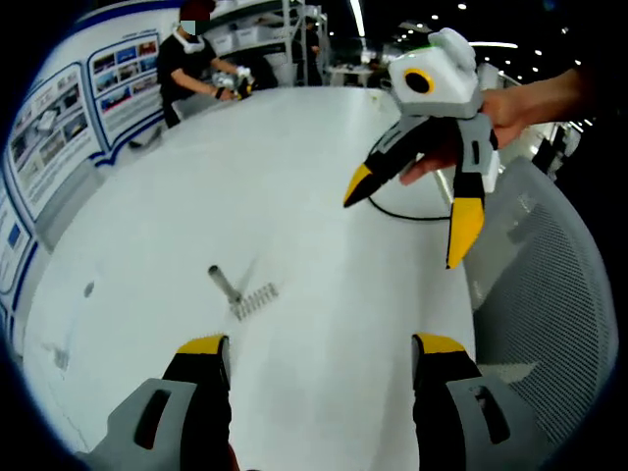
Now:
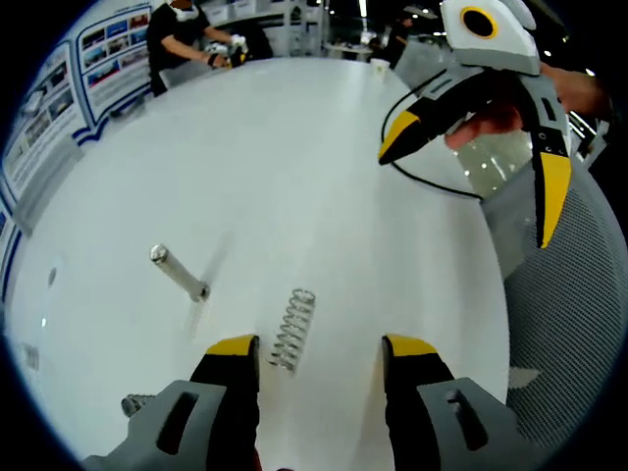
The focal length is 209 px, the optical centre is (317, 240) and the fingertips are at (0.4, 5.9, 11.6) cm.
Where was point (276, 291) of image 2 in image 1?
[302, 298]
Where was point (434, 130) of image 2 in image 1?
[385, 177]
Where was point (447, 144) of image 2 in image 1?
[403, 183]
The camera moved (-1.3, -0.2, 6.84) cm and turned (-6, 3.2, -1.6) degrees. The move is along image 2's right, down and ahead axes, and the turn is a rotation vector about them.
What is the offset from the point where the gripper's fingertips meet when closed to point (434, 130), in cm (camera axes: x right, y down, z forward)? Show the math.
In image 1: (385, 177)
Lens distortion: too large to triangulate
Estimated depth ≈ 12.1 cm
Right of the camera ≈ 8.6 cm
Down from the camera ≈ -8.1 cm
From the fingertips = (right, down, depth) - fingertips = (8.6, -8.1, 12.1) - (0.4, 5.9, 11.6) = (8.2, -14.0, 0.5) cm
Between the fingers? no
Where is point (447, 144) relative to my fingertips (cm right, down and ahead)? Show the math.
In image 1: (403, 183)
Lens distortion: too large to triangulate
Estimated depth ≈ 14.3 cm
Right of the camera ≈ 11.5 cm
Down from the camera ≈ -8.4 cm
From the fingertips = (right, down, depth) - fingertips = (11.5, -8.4, 14.3) - (0.4, 5.9, 11.6) = (11.1, -14.3, 2.7) cm
Between the fingers? no
